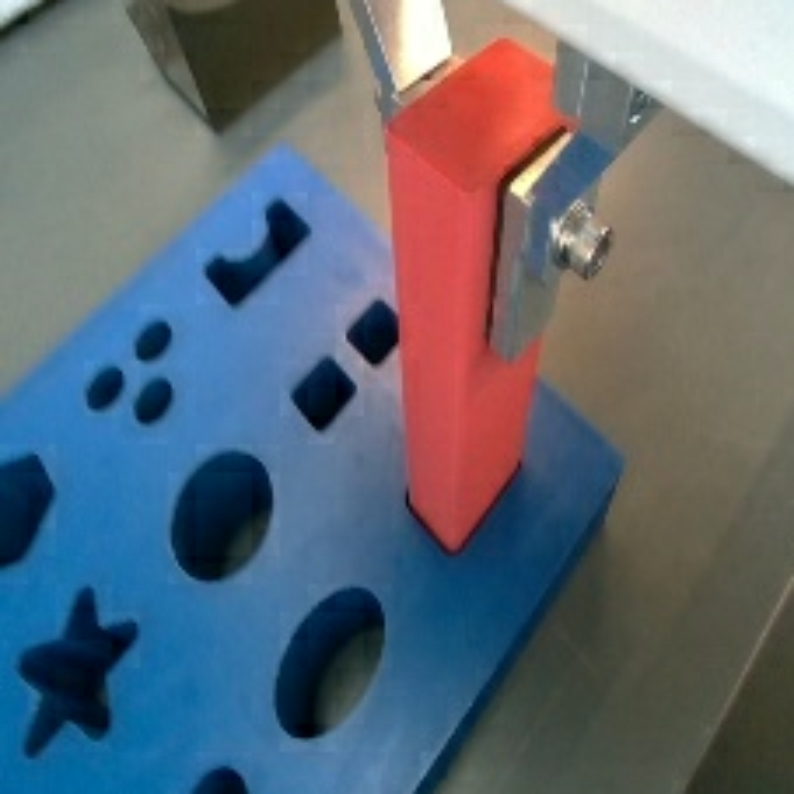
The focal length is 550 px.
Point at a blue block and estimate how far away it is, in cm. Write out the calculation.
Position in the image: (204, 505)
Edge pixels: (30, 382), (440, 763)
Apparent span = √((440 − 30)² + (763 − 382)²) = 560 px
Physical span ≈ 22.8 cm
Depth = focal length × physical span / apparent span = 550 × 22.8 / 560 = 22.4 cm
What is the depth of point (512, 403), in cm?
18.4
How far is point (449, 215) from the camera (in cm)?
12.0
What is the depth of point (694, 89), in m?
0.07
